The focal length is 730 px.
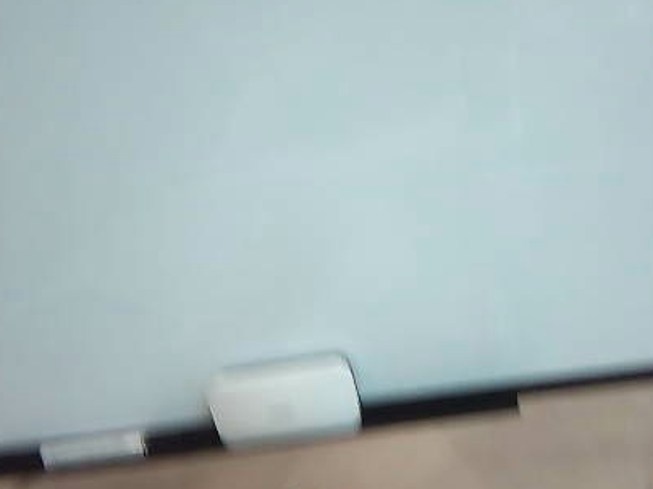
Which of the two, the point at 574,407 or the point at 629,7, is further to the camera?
the point at 574,407

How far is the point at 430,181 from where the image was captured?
572mm

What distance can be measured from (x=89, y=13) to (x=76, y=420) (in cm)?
37.6

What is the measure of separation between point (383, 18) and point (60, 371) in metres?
0.437

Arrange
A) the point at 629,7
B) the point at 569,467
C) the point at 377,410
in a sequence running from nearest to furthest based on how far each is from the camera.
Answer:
the point at 629,7
the point at 377,410
the point at 569,467

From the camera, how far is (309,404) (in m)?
0.630

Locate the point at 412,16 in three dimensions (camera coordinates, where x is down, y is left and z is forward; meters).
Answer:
(-0.167, -0.063, 0.530)

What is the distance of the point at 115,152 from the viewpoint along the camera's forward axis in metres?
0.613

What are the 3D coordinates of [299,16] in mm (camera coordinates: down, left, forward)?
(-170, 20, 545)

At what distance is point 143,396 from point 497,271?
1.131 ft

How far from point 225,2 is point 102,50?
0.108 meters

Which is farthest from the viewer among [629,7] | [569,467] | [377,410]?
[569,467]

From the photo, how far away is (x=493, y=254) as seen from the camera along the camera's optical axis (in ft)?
1.916

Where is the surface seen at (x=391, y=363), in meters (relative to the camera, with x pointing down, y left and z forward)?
(0.103, -0.057, 0.636)

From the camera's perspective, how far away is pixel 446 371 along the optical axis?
24.77 inches

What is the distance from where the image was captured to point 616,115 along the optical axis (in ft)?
1.732

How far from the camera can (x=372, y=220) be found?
593 millimetres

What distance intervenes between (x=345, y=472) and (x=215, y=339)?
1.191 m

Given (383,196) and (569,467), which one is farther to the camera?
(569,467)

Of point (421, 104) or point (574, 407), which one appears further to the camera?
point (574, 407)

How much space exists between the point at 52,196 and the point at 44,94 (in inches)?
3.40

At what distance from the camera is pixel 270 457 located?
190.0cm

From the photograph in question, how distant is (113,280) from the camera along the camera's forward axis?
2.155 ft
